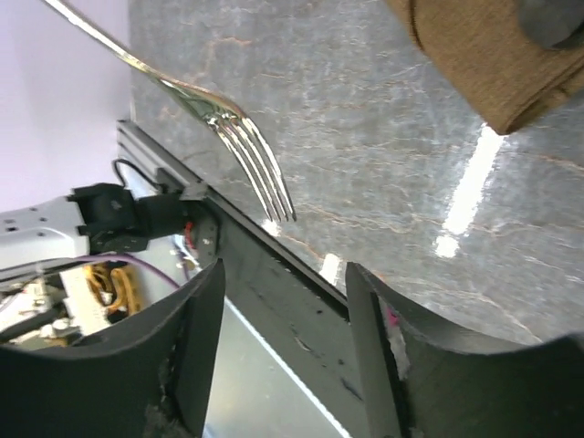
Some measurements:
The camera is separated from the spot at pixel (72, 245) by 41.0 centimeters.
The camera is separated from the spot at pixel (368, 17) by 24.9 centimeters.
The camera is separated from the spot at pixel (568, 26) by 14.3 centimeters.
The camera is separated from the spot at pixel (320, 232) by 33.1 centimeters.
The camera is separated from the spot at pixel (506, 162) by 20.1 centimeters.
